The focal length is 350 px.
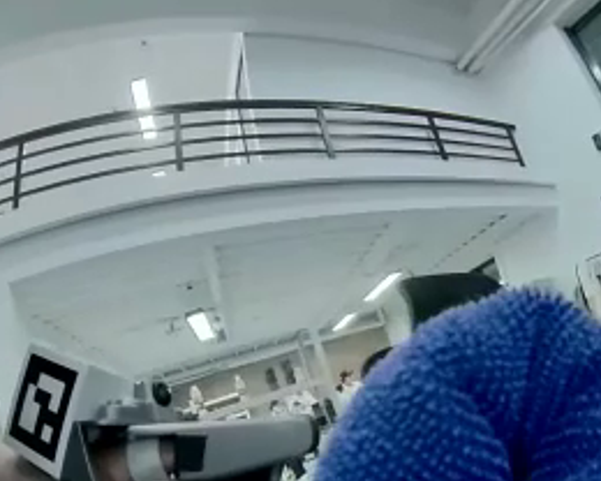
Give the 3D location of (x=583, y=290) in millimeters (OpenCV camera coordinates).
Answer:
(3026, 371, 2990)

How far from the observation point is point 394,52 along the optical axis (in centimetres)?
443.8

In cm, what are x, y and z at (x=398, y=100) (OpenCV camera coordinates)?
(99.7, -162.3, 401.5)

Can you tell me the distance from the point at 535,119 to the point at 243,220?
366.7 cm

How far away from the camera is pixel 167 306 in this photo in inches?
168.84

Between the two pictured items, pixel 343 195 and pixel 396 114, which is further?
pixel 396 114

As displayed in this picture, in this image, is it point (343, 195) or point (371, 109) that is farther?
point (371, 109)

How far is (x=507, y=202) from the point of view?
132.06 inches

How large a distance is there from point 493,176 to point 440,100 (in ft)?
4.513

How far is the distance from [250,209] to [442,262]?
13.149ft

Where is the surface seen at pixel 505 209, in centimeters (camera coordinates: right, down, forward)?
(211.5, -45.0, 342.9)

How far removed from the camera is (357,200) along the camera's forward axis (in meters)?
2.975

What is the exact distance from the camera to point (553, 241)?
3.615 meters

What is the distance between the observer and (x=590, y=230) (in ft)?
10.117

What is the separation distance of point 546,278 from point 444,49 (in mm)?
3374

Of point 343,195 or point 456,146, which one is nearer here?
point 343,195

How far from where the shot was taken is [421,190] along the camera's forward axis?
3148mm

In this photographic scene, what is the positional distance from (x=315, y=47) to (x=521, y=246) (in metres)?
3.542

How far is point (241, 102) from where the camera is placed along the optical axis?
329.6 centimetres

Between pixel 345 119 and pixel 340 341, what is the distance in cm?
326.7

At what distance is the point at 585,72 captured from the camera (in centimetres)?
320.9
